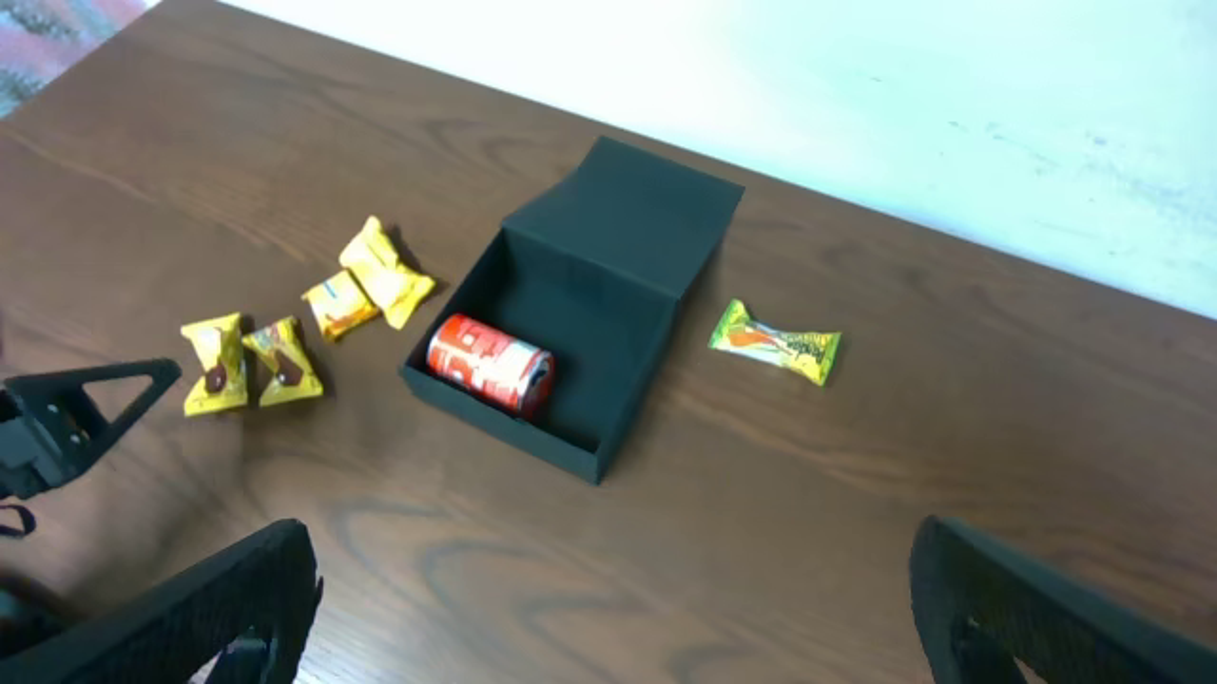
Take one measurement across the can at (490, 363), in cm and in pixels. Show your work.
Physical size ~ 6.1 cm
Edges: (475, 394), (505, 335)
Apparent size = sqrt((505 - 475)**2 + (394 - 335)**2) = 66 px
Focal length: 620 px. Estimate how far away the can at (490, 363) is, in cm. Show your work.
Depth = focal length * physical size / apparent size = 620 * 6.1 / 66 = 57.3 cm
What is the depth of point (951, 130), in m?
0.651
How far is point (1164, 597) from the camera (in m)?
0.542
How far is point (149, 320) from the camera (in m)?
0.657
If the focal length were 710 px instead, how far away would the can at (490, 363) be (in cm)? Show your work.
Depth = focal length * physical size / apparent size = 710 * 6.1 / 66 = 65.6 cm
